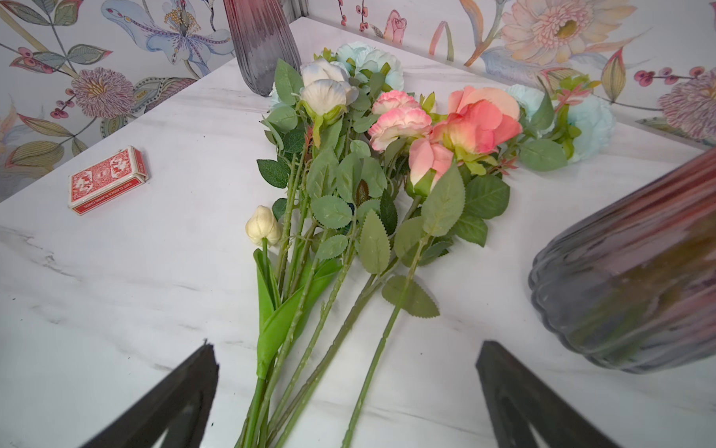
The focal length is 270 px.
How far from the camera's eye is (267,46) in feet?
1.25

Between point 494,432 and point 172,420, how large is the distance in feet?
0.27

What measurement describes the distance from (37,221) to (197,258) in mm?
267

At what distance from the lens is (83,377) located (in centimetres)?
24.6

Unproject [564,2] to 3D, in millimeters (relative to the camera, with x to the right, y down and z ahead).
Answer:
(261, -261, 338)

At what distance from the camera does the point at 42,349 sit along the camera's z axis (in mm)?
260

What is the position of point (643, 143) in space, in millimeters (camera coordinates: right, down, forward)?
(341, -90, 330)

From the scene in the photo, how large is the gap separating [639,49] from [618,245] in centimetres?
31.2

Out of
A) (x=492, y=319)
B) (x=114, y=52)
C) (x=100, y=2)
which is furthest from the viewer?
(x=114, y=52)

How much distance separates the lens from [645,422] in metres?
0.21

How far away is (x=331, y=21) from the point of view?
0.60 metres

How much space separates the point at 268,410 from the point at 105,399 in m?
0.16

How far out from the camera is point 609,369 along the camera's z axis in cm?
22.3

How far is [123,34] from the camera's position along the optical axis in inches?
17.05

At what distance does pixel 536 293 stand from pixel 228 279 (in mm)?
299

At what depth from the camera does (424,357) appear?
0.24 meters

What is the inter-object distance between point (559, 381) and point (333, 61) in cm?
42.1

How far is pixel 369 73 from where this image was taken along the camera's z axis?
0.36 meters

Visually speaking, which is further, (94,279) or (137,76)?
(137,76)

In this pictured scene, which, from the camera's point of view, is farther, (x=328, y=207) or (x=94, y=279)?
(x=94, y=279)

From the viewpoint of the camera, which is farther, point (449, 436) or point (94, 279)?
point (94, 279)

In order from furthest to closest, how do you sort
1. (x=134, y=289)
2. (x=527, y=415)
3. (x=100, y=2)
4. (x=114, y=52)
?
1. (x=114, y=52)
2. (x=100, y=2)
3. (x=134, y=289)
4. (x=527, y=415)

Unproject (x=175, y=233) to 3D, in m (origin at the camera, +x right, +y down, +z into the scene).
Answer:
(-0.228, 0.010, 0.320)
